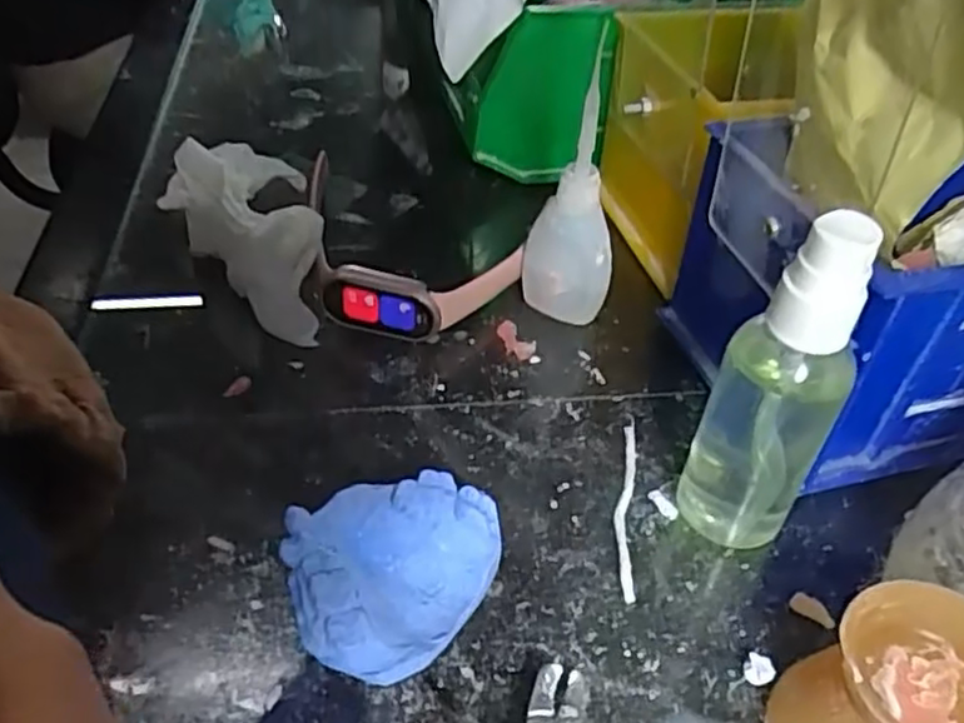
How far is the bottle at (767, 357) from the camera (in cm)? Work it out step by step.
Edges: (865, 214), (704, 537)
Physical size ≈ 10.2 cm
Size in pixels = √((865 − 704)² + (537 − 214)²) = 361 px
Focal length ≈ 820 px
Distance = focal length × physical size / size in pixels = 820 × 10.2 / 361 = 23.2 cm
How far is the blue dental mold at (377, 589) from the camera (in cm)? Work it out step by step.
Edges: (279, 553), (502, 553)
Physical size ≈ 6.3 cm
Size in pixels = 502 − 279 = 223 px
Distance = focal length × physical size / size in pixels = 820 × 6.3 / 223 = 23.2 cm
